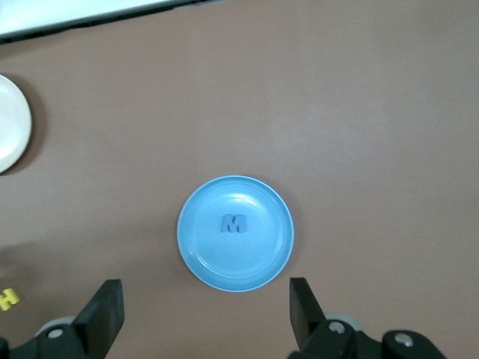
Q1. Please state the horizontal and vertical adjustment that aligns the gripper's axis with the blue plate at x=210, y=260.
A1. 2 cm left, 15 cm down

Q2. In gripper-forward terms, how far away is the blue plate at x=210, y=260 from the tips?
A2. 39 cm

